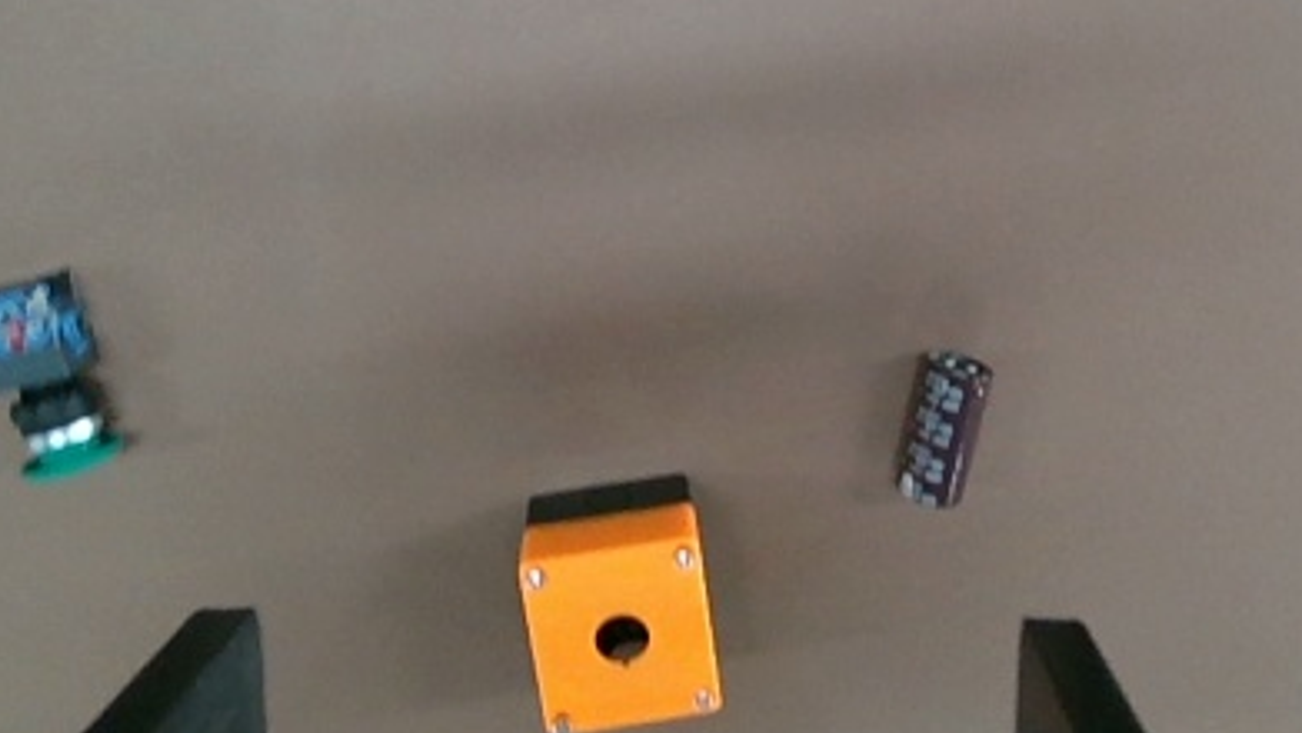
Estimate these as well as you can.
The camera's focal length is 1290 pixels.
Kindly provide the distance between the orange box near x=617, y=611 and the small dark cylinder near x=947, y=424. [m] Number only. 0.157
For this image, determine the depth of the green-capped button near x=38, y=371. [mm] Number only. 500
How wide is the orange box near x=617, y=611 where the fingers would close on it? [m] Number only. 0.075
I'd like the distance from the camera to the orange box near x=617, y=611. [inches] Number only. 20.2
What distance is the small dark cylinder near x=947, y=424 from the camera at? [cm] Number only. 55.0
